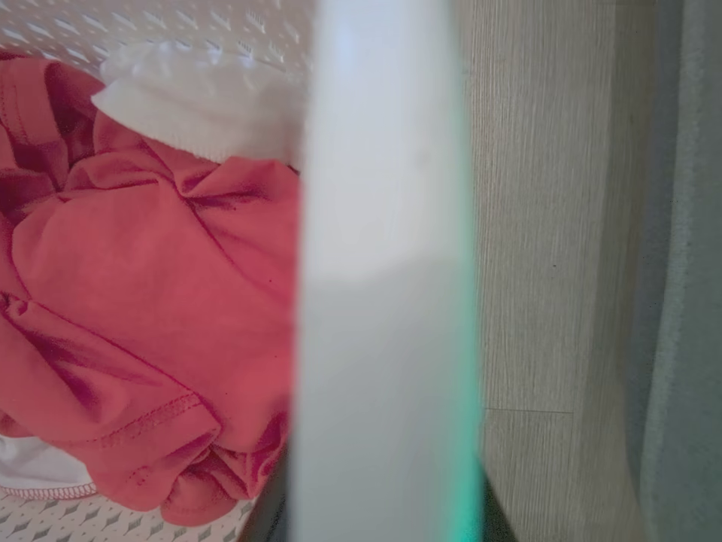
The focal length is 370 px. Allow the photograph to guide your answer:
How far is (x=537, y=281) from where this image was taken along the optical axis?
11.44 inches

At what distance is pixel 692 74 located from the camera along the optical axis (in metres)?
0.14

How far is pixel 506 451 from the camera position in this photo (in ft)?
0.99

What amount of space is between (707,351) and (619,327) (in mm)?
165

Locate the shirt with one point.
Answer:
(142,301)

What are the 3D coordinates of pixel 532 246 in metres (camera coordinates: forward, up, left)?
(0.290, 0.020, -0.137)

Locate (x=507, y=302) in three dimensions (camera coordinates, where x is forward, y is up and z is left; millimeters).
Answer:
(295, -25, -118)

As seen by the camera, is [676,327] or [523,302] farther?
[523,302]

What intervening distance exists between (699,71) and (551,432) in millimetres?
266

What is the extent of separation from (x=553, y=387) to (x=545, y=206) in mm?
146

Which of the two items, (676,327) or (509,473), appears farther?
(509,473)

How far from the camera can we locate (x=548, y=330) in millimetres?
291

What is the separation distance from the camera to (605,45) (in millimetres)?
270

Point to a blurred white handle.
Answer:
(383, 226)

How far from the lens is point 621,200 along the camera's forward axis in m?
0.28

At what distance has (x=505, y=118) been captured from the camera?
0.29 m

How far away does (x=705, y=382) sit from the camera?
14.0 cm

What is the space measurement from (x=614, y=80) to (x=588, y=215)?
10.4cm
